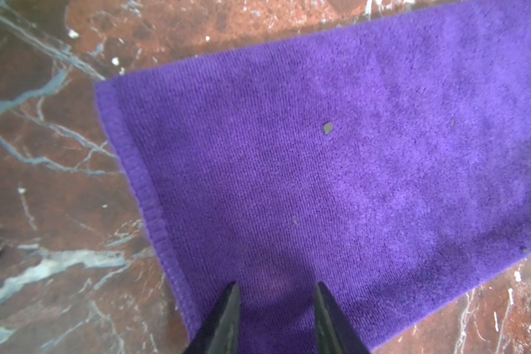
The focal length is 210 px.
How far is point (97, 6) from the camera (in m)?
0.080
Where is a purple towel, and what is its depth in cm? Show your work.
Pixel: (397, 207)
Edges: (331, 30), (394, 333)
Size in pixels = sqrt((394 - 331)^2 + (333 - 30)^2) = 309 px
Physical size: about 14.6 cm
Distance from the camera = focal length * physical size / size in pixels = 210 * 14.6 / 309 = 9.9 cm
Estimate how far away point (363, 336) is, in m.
0.104
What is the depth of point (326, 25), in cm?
10.4
